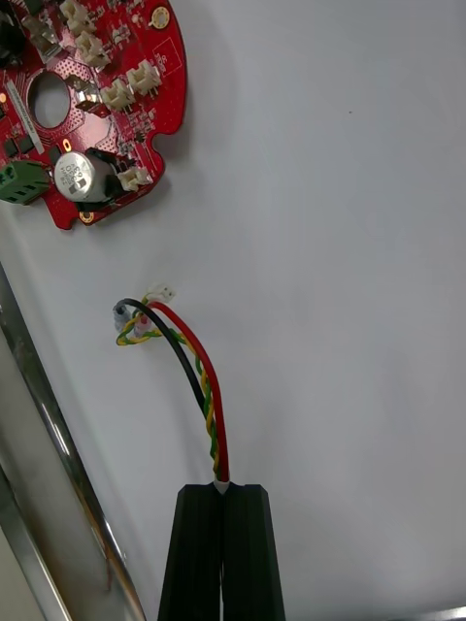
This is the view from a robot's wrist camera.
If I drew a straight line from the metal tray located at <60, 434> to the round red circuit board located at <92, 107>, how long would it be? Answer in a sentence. They're about 131 millimeters apart.
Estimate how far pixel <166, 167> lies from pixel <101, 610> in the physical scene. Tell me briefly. About 182 millimeters.
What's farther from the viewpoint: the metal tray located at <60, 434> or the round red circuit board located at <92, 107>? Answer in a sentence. I think the metal tray.
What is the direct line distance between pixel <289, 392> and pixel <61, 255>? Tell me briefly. About 107 millimeters, straight-line.
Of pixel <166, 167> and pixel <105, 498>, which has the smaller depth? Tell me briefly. Pixel <166, 167>, by the look of it.
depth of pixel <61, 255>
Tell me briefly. 154 millimeters, roughly.
